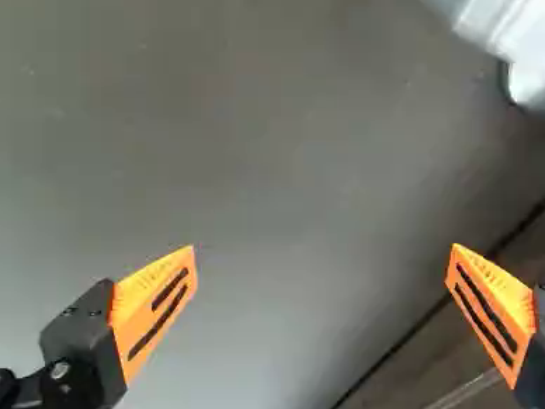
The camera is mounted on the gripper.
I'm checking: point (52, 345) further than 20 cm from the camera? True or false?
false

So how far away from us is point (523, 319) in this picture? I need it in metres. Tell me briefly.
The camera sees point (523, 319) at a depth of 0.116 m.

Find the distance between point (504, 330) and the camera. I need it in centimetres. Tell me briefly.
The z-distance from the camera to point (504, 330) is 12.4 cm.

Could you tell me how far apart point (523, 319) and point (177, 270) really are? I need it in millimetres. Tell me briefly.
Measured point to point, point (523, 319) and point (177, 270) are 151 mm apart.

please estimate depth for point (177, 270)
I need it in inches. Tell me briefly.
The distance between the lens and point (177, 270) is 6.9 in.

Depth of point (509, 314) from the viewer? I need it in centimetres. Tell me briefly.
Point (509, 314) has a depth from the camera of 12.0 cm.

